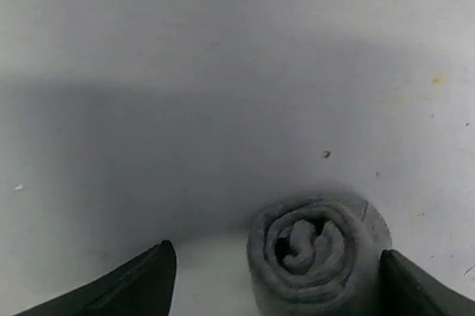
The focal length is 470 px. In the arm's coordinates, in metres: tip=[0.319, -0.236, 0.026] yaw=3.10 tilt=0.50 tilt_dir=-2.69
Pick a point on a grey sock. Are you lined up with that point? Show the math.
Grey sock: pixel (314, 271)
Spot straight below the gripper: (275, 257)
Gap right in the image: about 0.008 m
Gap up in the image: about 0.000 m
Image right, in the arm's axes = (cos(yaw), sin(yaw)) = (cos(3.10), sin(3.10)) = (-0.999, 0.042)
Image up, in the arm's axes = (-sin(yaw), cos(yaw)) = (-0.042, -0.999)
Move = gap right * image right + gap up * image up = 0.008 * (-0.999, 0.042) + 0.000 * (-0.042, -0.999) = (-0.008, 0.000) m
New position = tip + move = (0.319, -0.236) + (-0.008, 0.000) = (0.311, -0.236) m
Distance to move = sqrt((-0.008)^2 + 0.000^2) = 0.008 m
Lined up (within 0.02 m)? 0.008 < 0.02, so yes
